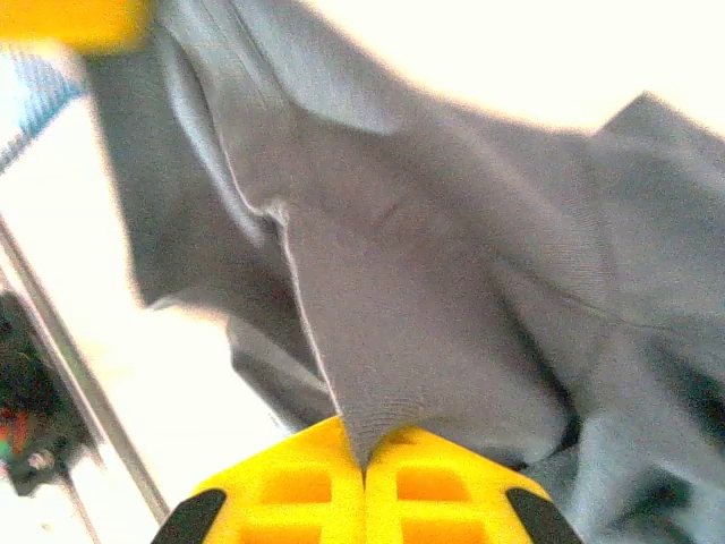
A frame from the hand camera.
depth at the point at (357, 483) - 0.066 meters
depth of the point at (51, 520) - 0.331 meters
more distant: the point at (540, 425) or the point at (676, 92) - The point at (676, 92)
real distance the point at (51, 520) to the point at (407, 164) - 0.365 meters
